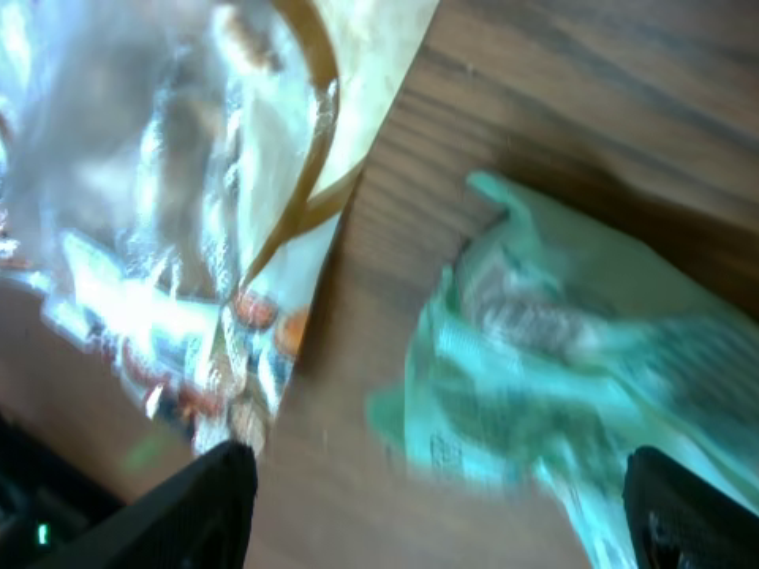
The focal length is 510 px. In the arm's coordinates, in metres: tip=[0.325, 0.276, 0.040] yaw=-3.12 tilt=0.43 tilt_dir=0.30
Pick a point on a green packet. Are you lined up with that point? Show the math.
Green packet: pixel (584, 361)
Where the gripper would land: (494, 389)
Gap right in the picture ~ 0.018 m
Gap up in the picture ~ 0.013 m
Picture right, in the arm's axes = (cos(yaw), sin(yaw)) = (cos(-3.12), sin(-3.12)) = (-1.000, -0.022)
Picture up, in the arm's axes = (-sin(yaw), cos(yaw)) = (0.022, -1.000)
Move = gap right * picture right + gap up * picture up = 0.018 * (-1.000, -0.022) + 0.013 * (0.022, -1.000) = (-0.018, -0.013) m
Goal = tip + move = (0.325, 0.276) + (-0.018, -0.013) = (0.307, 0.263) m
Distance to move = sqrt((-0.018)**2 + (-0.013)**2) = 0.022 m
Lined up (within 0.02 m)? 0.022 >= 0.02, so no
